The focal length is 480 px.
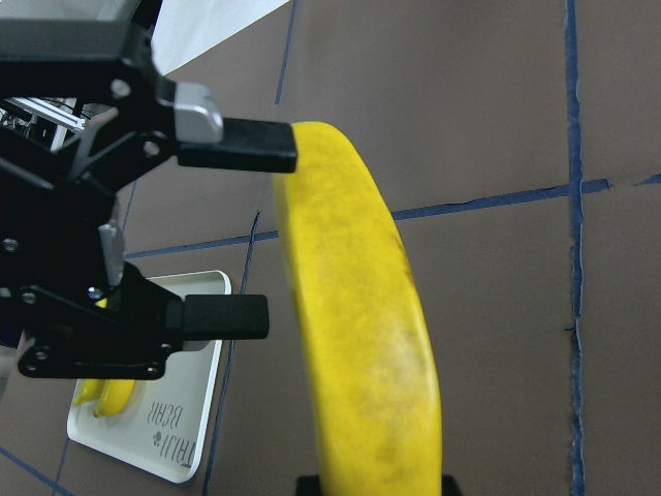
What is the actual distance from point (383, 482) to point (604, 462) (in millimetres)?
266

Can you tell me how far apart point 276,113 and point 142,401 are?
1.512 ft

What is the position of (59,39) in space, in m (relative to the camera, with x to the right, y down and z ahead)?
(-0.086, -0.065, 0.150)

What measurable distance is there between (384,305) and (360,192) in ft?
0.147

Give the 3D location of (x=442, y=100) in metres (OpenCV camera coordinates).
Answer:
(0.115, -0.151, 0.494)

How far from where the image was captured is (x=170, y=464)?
608 millimetres

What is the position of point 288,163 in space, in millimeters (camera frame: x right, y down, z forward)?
(-15, -30, 171)

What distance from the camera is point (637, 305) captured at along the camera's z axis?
12.91 inches

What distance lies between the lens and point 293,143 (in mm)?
173

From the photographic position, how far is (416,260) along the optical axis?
0.457 m

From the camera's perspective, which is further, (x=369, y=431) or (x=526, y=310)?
(x=526, y=310)

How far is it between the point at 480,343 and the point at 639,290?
12.1 centimetres

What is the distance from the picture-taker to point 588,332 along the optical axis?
34.3cm

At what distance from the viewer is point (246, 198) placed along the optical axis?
677 millimetres

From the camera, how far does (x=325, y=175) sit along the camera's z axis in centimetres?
17.3

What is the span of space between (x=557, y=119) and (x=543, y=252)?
0.119m

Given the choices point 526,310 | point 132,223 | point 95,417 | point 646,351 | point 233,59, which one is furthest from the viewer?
point 132,223

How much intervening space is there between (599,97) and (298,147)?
12.54 inches

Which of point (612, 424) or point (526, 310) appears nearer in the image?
point (612, 424)

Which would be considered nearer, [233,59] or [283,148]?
[283,148]

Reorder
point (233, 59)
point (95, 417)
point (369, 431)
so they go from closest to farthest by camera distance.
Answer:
point (369, 431) < point (95, 417) < point (233, 59)

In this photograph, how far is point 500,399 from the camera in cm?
36.9

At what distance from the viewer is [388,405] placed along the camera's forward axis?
0.128 meters
